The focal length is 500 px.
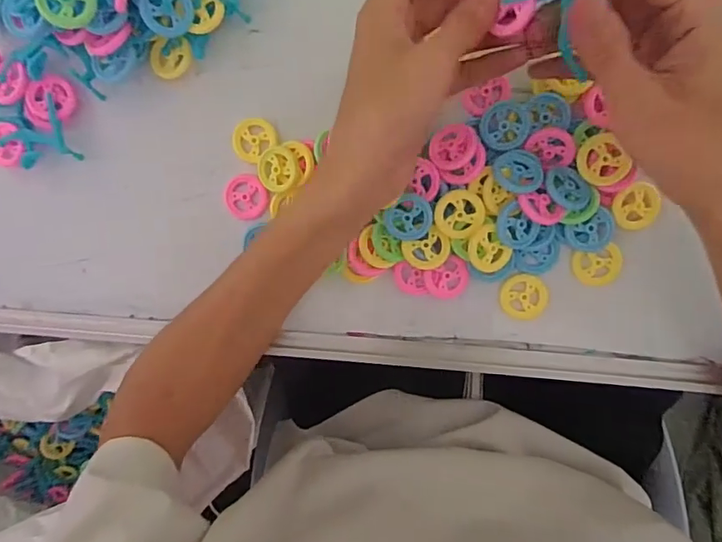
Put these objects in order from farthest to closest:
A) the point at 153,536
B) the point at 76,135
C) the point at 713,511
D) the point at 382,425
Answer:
the point at 713,511 > the point at 382,425 > the point at 76,135 > the point at 153,536

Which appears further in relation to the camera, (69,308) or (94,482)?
(69,308)

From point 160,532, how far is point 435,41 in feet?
0.93

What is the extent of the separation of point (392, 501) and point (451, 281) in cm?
16.4

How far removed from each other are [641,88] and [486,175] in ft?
0.33

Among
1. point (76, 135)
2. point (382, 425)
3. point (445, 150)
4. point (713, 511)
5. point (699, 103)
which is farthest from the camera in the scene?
point (713, 511)

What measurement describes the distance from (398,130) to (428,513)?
265mm

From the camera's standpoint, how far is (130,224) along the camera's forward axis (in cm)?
35.8

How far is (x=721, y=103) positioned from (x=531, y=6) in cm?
9.4

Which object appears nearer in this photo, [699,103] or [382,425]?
[699,103]

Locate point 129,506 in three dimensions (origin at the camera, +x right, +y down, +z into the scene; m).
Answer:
(-0.124, 0.126, 0.268)

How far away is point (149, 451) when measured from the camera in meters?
0.30

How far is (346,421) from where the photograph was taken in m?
0.45

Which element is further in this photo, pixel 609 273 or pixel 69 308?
pixel 69 308

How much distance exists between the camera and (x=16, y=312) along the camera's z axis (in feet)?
1.20

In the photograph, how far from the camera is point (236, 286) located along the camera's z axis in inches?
10.70

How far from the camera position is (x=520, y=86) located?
0.31 metres

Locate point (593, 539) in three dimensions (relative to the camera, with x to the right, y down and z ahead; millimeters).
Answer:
(148, 171, 318)

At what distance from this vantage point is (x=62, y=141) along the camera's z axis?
337mm

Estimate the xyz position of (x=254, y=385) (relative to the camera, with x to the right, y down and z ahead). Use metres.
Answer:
(-0.122, 0.131, 0.570)

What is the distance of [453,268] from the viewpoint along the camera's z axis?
0.33 meters

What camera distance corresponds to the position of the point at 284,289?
0.28 m

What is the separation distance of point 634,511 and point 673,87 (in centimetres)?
27.0
